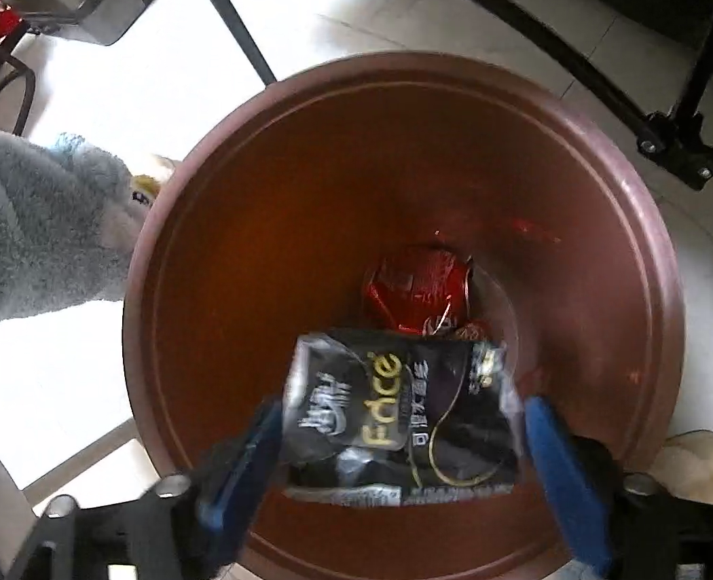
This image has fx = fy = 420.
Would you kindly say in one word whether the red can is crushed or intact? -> Crushed
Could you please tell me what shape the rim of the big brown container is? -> The rim is round.
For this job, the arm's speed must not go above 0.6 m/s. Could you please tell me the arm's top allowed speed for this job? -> 0.6 m/s
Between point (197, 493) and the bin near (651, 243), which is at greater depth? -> the bin near (651, 243)
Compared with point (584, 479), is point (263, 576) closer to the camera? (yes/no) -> no
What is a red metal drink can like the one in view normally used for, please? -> It is normally used to hold a drink.
